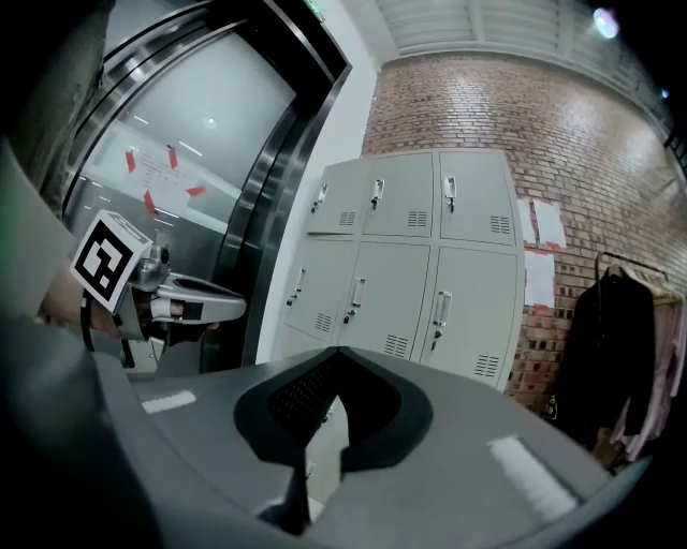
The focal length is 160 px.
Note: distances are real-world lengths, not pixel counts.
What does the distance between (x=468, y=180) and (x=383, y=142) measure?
125.9 centimetres

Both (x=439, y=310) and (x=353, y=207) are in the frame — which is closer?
(x=439, y=310)

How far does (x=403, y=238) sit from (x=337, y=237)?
0.957 feet

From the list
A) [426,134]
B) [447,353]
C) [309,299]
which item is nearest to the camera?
[447,353]

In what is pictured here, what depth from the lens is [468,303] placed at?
16.31 inches

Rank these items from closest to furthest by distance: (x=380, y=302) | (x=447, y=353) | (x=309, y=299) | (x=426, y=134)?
(x=447, y=353), (x=380, y=302), (x=309, y=299), (x=426, y=134)

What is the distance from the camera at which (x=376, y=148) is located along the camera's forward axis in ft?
4.501

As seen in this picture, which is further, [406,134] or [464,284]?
[406,134]

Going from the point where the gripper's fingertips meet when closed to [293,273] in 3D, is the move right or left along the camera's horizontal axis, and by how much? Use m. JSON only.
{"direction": "left", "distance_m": 0.244}

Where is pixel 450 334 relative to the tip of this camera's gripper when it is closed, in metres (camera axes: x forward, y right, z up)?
(0.311, 0.328, -0.141)

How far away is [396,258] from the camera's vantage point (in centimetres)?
56.9

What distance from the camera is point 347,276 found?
64.9 centimetres

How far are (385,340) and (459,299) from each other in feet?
0.886

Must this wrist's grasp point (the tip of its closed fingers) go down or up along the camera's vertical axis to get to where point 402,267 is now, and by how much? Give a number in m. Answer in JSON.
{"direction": "up", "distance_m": 0.060}

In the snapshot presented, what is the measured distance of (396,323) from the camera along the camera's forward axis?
507mm

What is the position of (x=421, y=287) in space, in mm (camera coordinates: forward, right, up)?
(500, 256, -60)

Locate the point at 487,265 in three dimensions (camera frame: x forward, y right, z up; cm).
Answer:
(41.0, 45.4, 1.3)

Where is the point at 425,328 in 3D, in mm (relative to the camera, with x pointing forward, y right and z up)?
(458, 257, -185)

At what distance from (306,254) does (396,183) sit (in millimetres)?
539

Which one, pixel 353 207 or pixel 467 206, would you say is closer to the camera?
pixel 467 206

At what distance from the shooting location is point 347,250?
68.4 centimetres

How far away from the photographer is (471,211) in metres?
0.471

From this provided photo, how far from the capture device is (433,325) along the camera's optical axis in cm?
44.9

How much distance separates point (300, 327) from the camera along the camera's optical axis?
2.255 ft

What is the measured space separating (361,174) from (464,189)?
0.497m

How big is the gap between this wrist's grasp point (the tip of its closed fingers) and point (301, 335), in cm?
64.0

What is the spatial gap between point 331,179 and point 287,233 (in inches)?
16.85
